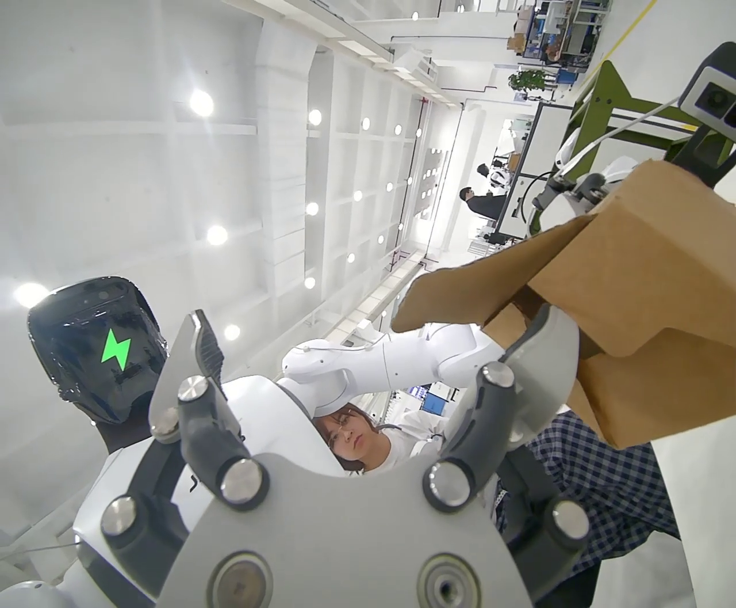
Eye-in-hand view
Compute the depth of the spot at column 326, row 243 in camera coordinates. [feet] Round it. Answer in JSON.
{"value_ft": 17}
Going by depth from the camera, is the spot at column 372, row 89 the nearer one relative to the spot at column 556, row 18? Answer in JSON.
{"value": false}
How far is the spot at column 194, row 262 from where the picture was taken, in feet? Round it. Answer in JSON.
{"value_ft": 13}
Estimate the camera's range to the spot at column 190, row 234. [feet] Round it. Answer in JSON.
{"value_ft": 13}
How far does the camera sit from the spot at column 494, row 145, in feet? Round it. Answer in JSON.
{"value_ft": 18}
